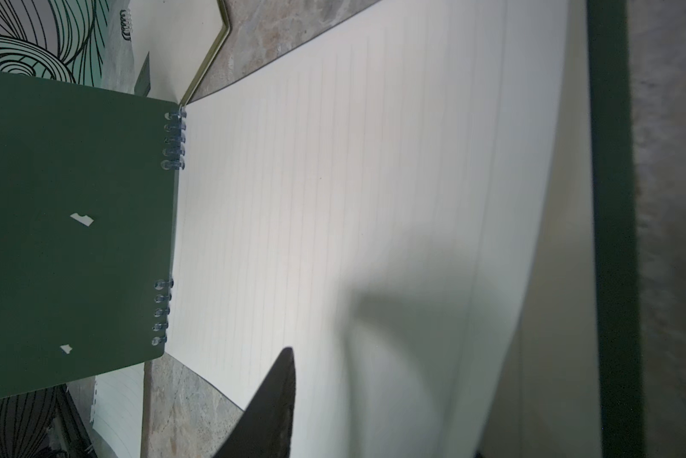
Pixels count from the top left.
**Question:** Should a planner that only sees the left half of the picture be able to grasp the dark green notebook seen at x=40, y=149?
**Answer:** yes

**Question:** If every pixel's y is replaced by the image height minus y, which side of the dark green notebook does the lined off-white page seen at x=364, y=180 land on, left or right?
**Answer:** right

